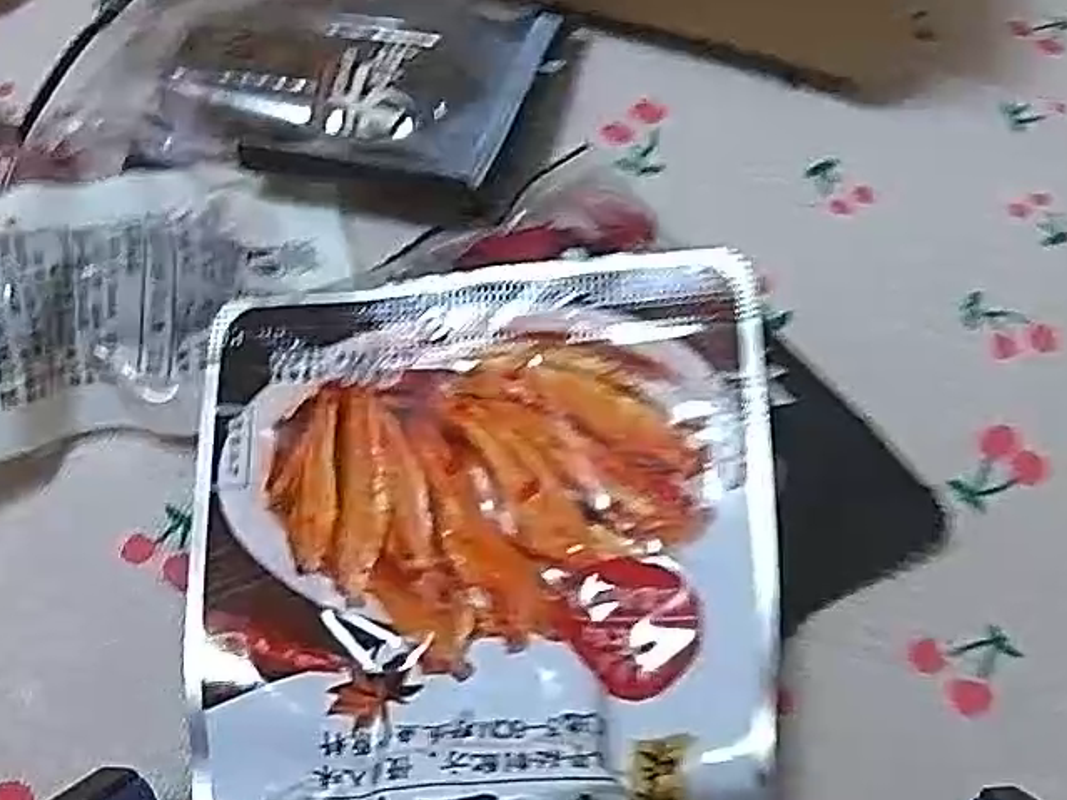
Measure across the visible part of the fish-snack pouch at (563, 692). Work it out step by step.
True span ≈ 7.3 cm
Edge pixels: (190, 719), (776, 678)
Span in pixels = √((776 - 190)² + (719 - 678)²) = 587 px
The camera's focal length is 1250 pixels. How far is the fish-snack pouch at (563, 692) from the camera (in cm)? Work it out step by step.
Distance from the camera = focal length × true span / span in pixels = 1250 × 7.3 / 587 = 15.5 cm
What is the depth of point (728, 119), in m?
0.220
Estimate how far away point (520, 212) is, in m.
0.204
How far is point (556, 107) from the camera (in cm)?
21.9
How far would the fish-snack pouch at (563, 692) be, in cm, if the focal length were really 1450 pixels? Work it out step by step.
Distance from the camera = focal length × true span / span in pixels = 1450 × 7.3 / 587 = 18.0 cm
